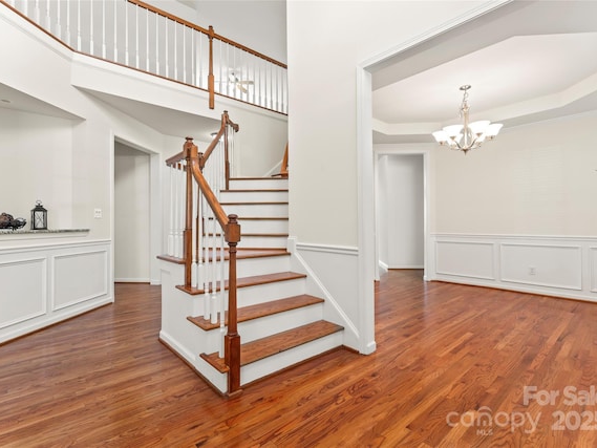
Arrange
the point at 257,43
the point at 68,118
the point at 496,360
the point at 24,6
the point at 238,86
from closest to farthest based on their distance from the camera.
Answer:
1. the point at 496,360
2. the point at 24,6
3. the point at 68,118
4. the point at 238,86
5. the point at 257,43

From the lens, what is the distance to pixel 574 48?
288 centimetres

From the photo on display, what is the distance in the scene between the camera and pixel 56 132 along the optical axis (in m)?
3.48

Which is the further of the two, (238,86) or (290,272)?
(238,86)

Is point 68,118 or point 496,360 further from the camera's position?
point 68,118

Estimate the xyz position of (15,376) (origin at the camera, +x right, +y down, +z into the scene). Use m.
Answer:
(-1.93, 1.04, 2.05)

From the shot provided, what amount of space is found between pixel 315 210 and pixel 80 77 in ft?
10.2

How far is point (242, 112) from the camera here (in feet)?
16.4

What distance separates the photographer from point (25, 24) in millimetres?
2779

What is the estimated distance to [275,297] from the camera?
259cm

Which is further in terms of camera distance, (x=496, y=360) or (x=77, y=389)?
(x=496, y=360)

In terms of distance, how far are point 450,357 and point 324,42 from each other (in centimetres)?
285

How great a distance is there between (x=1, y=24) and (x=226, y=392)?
3553 millimetres

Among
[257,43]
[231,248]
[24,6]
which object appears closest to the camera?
[231,248]

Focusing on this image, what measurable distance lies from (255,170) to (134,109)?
1980 millimetres

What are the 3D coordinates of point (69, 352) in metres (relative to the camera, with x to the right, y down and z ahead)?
(-1.84, 1.03, 2.42)

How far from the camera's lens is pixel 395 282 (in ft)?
17.2

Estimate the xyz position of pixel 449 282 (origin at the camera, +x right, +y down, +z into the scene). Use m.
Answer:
(2.62, 1.02, 5.26)

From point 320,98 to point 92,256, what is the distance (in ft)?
10.6

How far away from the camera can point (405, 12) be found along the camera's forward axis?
2137mm

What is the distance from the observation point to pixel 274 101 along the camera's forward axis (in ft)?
18.2

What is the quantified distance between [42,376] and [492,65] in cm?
476

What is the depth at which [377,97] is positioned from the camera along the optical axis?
13.0ft
